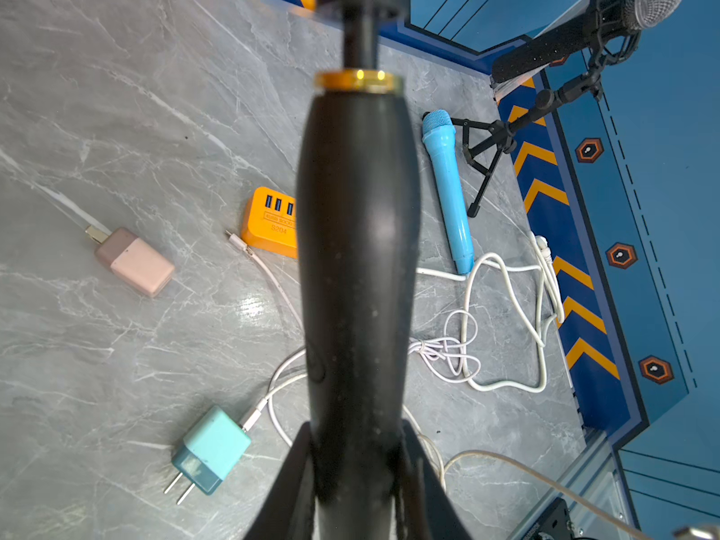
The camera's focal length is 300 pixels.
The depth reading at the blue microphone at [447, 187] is 0.455 m.
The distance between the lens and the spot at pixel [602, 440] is 0.600 m.
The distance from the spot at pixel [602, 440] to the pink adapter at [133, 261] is 0.810 m.
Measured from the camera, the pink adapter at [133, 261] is 0.217 m away.
